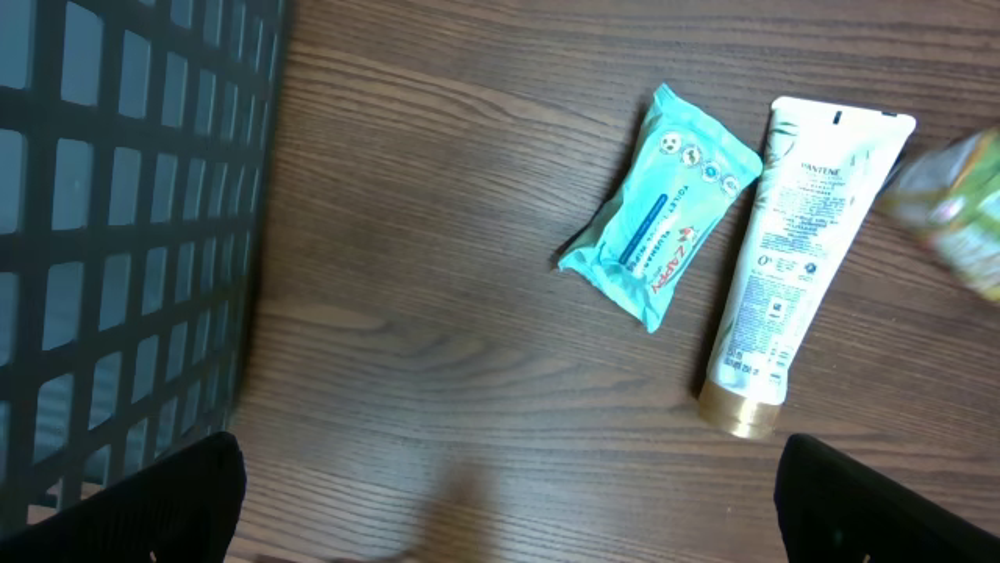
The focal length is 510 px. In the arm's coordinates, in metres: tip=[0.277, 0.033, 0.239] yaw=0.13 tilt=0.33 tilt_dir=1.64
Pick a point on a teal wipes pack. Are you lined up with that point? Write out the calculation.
Teal wipes pack: pixel (696, 166)
Where the gripper would land: (493, 286)
Error right in the image ~ 0.120 m
Error up in the image ~ 0.078 m
Image right, in the arm's axes = (cos(yaw), sin(yaw)) = (cos(0.13), sin(0.13)) = (0.992, 0.130)
Image up, in the arm's axes = (-sin(yaw), cos(yaw)) = (-0.130, 0.992)
Move = error right * image right + error up * image up = 0.120 * (0.992, 0.130) + 0.078 * (-0.130, 0.992) = (0.109, 0.093) m
New position = tip + move = (0.277, 0.033) + (0.109, 0.093) = (0.386, 0.126) m
Distance to move = sqrt(0.109**2 + 0.093**2) = 0.143 m
Lined up (within 0.02 m)? 0.143 >= 0.02, so no
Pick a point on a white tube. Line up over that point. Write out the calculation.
White tube: pixel (835, 143)
Where the gripper would land: (493, 286)
Error right in the image ~ 0.214 m
Error up in the image ~ 0.095 m
Image right, in the arm's axes = (cos(yaw), sin(yaw)) = (cos(0.13), sin(0.13)) = (0.992, 0.130)
Image up, in the arm's axes = (-sin(yaw), cos(yaw)) = (-0.130, 0.992)
Move = error right * image right + error up * image up = 0.214 * (0.992, 0.130) + 0.095 * (-0.130, 0.992) = (0.200, 0.122) m
New position = tip + move = (0.277, 0.033) + (0.200, 0.122) = (0.477, 0.155) m
Distance to move = sqrt(0.200**2 + 0.122**2) = 0.234 m
Already lined up (within 0.02 m)? 0.234 >= 0.02, so no
